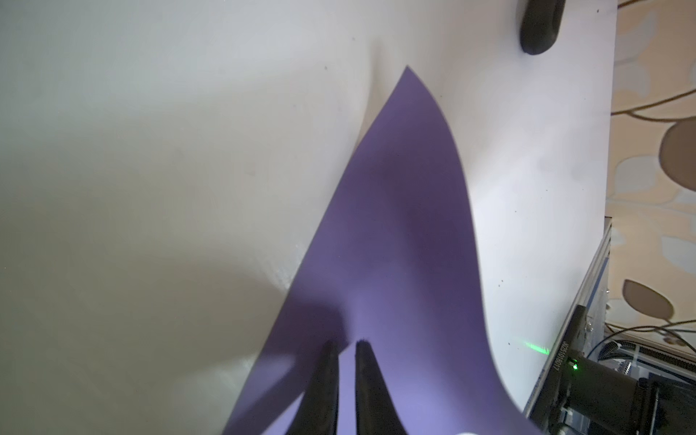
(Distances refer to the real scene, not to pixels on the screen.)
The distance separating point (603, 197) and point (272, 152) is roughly 539 mm.
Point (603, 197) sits 391 mm from the camera.
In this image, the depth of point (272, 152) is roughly 75 mm.
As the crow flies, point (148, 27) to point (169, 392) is 88 mm.
